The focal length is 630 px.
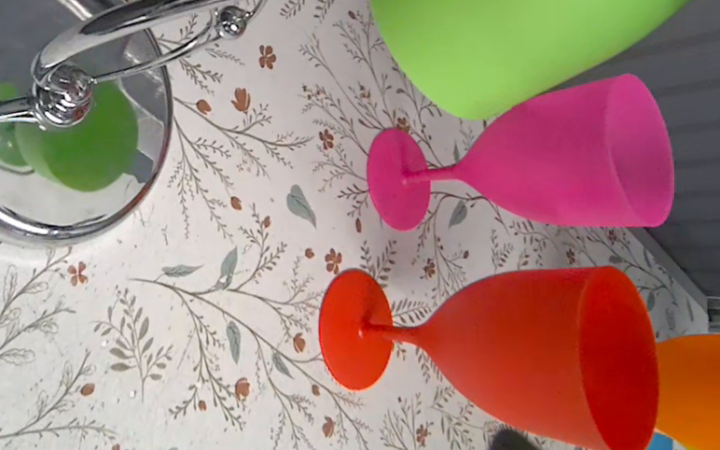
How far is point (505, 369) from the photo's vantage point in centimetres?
37.0

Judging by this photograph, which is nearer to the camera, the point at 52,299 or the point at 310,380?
the point at 52,299

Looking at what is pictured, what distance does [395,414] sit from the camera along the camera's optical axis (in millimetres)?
507

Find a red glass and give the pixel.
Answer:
(524, 356)

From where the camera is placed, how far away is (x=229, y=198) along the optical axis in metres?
0.402

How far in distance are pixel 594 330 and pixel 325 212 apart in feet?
0.549

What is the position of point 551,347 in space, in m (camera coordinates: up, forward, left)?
(-0.051, 0.352, -0.083)

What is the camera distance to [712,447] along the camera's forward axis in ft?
1.853

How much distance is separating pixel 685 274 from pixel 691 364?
40.4cm

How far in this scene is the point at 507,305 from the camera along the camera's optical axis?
1.231ft

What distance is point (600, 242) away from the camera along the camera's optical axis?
772 mm

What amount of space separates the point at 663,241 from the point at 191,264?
707 millimetres

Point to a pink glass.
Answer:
[573,150]

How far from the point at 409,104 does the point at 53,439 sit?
1.201ft

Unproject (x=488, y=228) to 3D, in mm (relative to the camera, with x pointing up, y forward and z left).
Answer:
(2, 620, -102)

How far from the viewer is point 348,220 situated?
0.484 meters

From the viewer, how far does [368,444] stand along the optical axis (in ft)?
1.588

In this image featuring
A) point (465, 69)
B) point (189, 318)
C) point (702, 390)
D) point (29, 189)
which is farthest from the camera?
point (702, 390)

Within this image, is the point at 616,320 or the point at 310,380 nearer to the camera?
the point at 616,320
